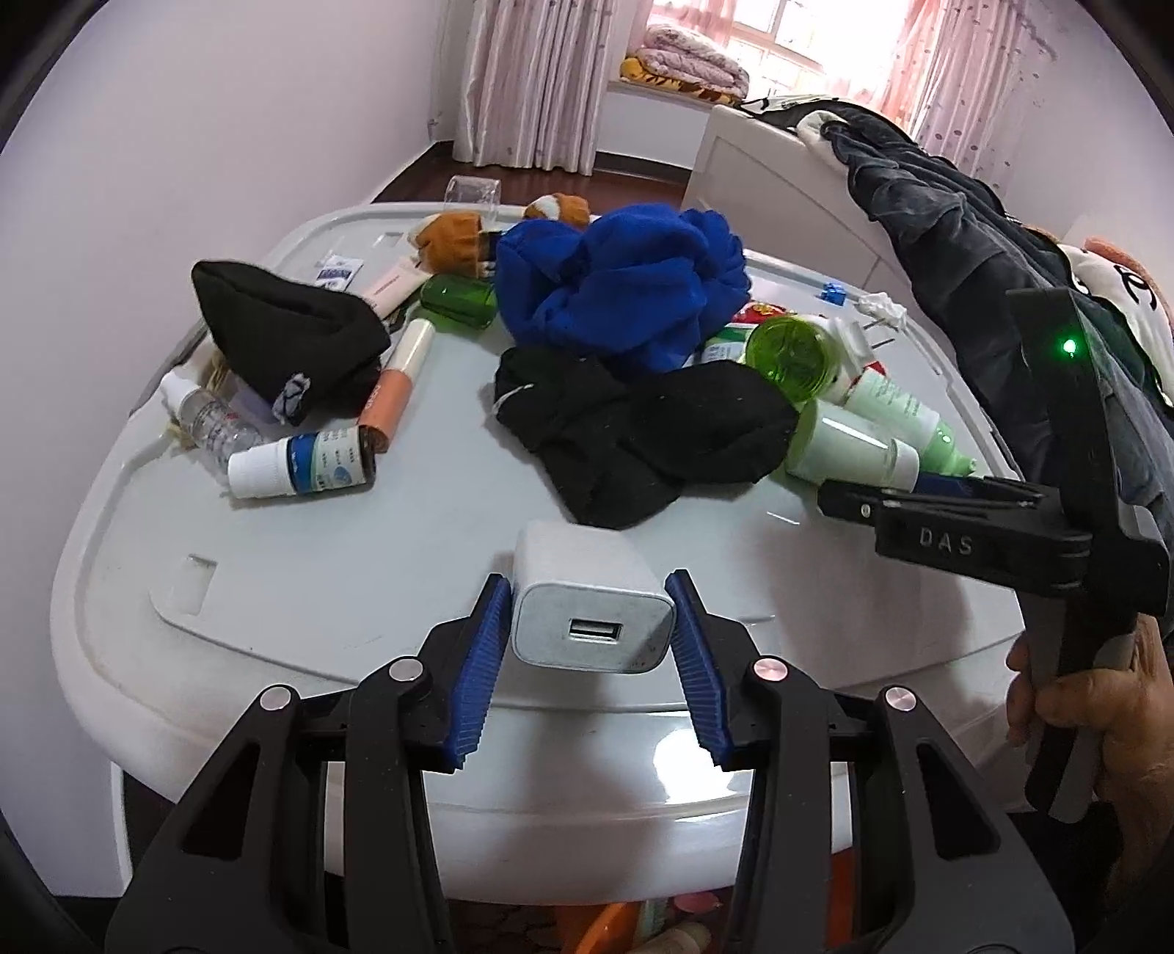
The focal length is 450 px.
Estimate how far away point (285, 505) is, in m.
0.15
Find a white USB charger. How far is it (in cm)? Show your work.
Location: (588, 613)
Endpoints: (514, 591), (672, 604)
Size in the image = sqrt((672 - 514)**2 + (604 - 591)**2) = 159 px
Physical size ~ 3.7 cm
Distance from the camera = focal length * physical size / size in the image = 450 * 3.7 / 159 = 10.5 cm
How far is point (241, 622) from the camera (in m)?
0.12
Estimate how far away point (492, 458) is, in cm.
19.1
